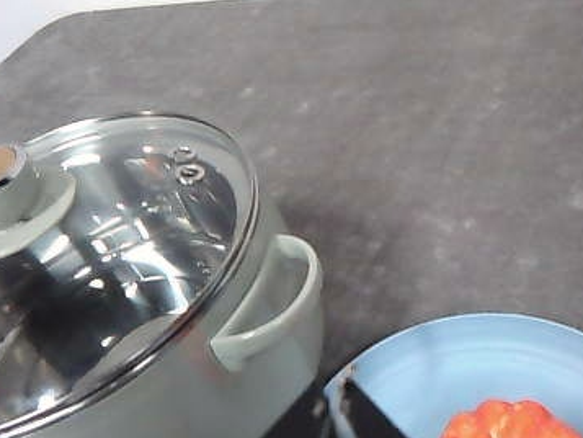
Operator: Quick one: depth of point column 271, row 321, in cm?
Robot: 33.1 centimetres
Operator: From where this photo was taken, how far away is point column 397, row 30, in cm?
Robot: 74.7 centimetres
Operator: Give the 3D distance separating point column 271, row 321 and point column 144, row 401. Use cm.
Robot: 6.5 centimetres
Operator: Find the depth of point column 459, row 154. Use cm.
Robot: 57.0 centimetres
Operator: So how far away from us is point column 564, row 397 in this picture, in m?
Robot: 0.384 metres
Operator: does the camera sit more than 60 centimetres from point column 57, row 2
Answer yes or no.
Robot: yes
